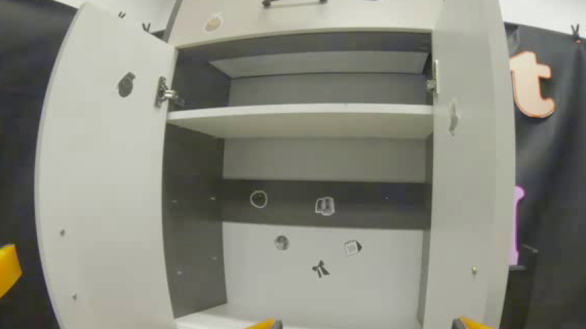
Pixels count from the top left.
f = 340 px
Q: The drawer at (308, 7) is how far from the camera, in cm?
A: around 47.1 cm
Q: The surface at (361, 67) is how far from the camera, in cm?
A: around 62.3 cm
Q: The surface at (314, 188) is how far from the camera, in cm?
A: around 71.8 cm
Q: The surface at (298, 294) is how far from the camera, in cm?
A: around 71.4 cm
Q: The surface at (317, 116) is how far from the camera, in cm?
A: around 47.4 cm
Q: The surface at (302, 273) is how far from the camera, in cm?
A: around 71.5 cm
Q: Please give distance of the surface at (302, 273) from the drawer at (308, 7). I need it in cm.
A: around 61.7 cm
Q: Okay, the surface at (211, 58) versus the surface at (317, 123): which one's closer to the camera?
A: the surface at (317, 123)
